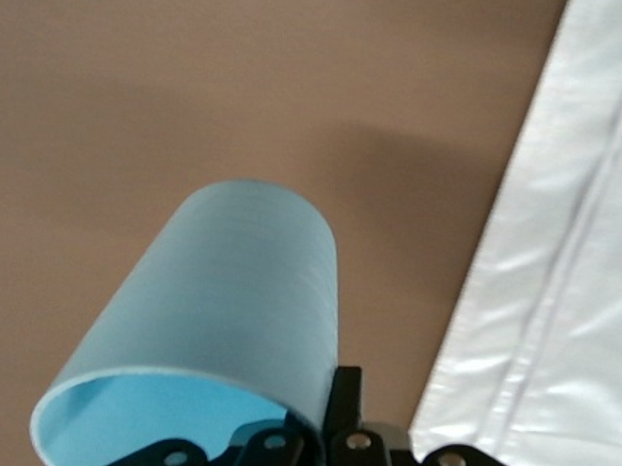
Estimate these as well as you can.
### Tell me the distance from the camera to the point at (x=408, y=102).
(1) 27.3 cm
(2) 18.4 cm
1

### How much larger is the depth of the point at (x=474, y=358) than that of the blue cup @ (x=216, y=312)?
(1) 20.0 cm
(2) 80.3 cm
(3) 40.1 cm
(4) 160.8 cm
1

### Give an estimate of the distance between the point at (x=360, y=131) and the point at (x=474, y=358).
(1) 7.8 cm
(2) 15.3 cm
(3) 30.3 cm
2

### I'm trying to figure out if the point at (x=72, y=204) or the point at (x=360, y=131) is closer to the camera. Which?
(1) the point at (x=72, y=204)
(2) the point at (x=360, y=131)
2

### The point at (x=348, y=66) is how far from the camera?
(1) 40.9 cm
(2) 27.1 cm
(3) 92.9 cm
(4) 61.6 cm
2

